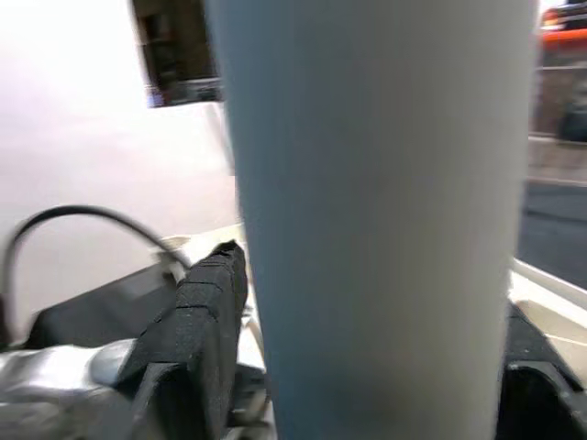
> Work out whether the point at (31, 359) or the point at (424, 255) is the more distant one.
the point at (31, 359)
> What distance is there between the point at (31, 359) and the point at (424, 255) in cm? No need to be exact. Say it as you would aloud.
twenty-nine centimetres
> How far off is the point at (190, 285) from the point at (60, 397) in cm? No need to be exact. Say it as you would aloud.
twenty-one centimetres
